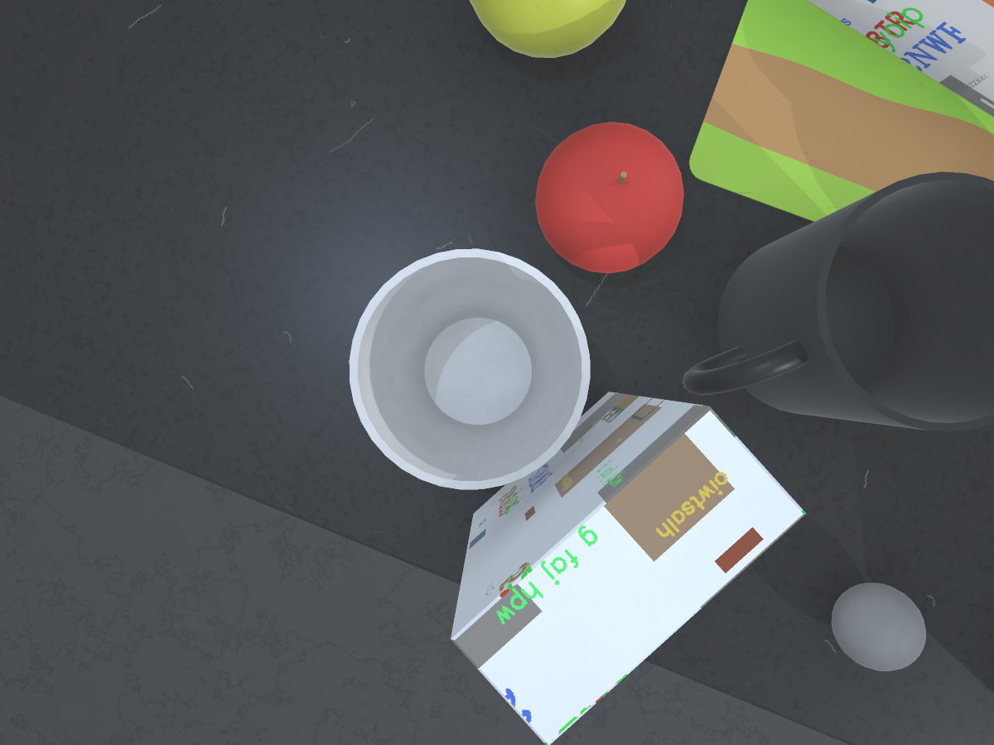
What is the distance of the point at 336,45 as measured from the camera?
14.39 inches

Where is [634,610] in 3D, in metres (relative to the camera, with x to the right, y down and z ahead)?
(0.036, 0.062, 0.189)

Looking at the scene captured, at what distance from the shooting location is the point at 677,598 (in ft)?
0.621

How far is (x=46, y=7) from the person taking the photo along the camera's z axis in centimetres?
36.6

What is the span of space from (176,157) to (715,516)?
31.7cm

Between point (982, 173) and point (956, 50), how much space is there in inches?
2.51

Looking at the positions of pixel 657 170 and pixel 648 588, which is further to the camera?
pixel 657 170

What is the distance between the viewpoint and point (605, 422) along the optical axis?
0.962ft

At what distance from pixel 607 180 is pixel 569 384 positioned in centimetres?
9.2

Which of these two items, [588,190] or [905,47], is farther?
[905,47]

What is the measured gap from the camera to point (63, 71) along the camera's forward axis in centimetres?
36.6

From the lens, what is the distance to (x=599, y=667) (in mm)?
189

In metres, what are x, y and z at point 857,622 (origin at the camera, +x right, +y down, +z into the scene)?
(0.166, 0.115, 0.332)

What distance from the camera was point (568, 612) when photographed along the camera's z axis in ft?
0.621

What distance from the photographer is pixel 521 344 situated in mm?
361

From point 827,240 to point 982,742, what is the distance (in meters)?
0.286

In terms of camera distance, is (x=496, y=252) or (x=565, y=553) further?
(x=496, y=252)

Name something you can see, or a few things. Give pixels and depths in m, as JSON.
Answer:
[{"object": "ball", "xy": [878, 627], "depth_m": 0.326}, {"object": "box", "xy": [610, 552], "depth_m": 0.189}]
